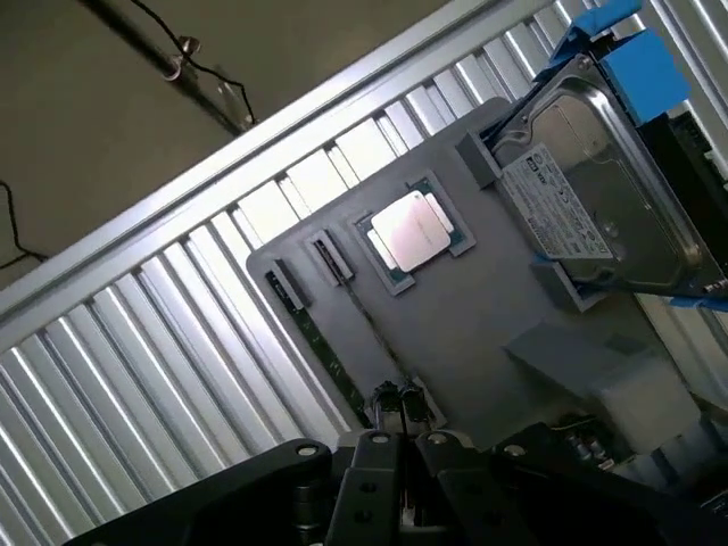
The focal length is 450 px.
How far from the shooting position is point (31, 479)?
12.30 inches

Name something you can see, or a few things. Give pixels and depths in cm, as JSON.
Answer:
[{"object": "tray", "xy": [478, 306], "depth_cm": 29.9}, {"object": "square silver processor", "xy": [410, 226], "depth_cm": 28.4}, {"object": "ram", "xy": [322, 342], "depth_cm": 29.3}, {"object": "hard drive", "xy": [604, 209], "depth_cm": 18.6}]

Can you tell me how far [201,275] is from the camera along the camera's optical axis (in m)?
0.31

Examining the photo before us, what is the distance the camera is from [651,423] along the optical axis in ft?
0.53

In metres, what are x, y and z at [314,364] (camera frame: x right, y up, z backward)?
(-0.033, -0.058, -0.303)

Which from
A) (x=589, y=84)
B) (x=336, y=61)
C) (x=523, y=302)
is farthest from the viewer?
(x=336, y=61)

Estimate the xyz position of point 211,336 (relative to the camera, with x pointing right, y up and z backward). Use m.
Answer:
(-0.105, -0.040, -0.309)

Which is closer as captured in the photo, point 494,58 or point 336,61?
point 494,58

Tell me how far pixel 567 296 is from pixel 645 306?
8.1 cm

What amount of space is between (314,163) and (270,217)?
0.05 meters

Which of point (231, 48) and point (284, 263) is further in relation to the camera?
point (231, 48)

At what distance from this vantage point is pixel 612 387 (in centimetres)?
16.5

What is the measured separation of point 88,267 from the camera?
0.31 m

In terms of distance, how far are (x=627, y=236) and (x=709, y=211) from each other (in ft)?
0.11

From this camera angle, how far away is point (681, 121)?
148 millimetres

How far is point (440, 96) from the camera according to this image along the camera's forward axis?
1.002 feet

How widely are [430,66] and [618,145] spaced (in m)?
0.18

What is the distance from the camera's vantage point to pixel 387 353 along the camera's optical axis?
298 mm
